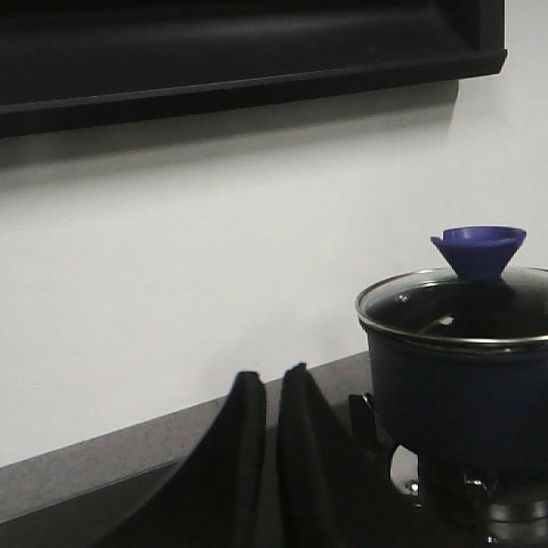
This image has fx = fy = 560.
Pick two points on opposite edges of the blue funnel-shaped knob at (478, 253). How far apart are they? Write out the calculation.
Actual span ≈ 3.9 cm
Edge pixels: (478, 226), (478, 280)
Span in the image = 280 - 226 = 54 px
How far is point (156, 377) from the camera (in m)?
0.598
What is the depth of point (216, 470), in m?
0.076
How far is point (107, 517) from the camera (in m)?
0.445
